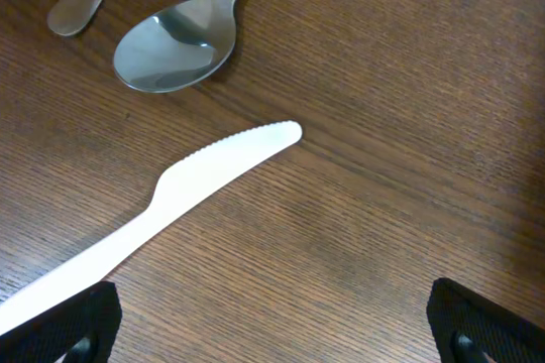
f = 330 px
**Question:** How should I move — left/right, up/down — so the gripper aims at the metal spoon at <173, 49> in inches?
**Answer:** 1.9 left, then 2.4 up

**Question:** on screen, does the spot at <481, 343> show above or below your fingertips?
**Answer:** below

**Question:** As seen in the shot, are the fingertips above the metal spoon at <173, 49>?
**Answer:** no

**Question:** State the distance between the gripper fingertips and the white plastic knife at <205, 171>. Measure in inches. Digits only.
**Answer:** 3.3

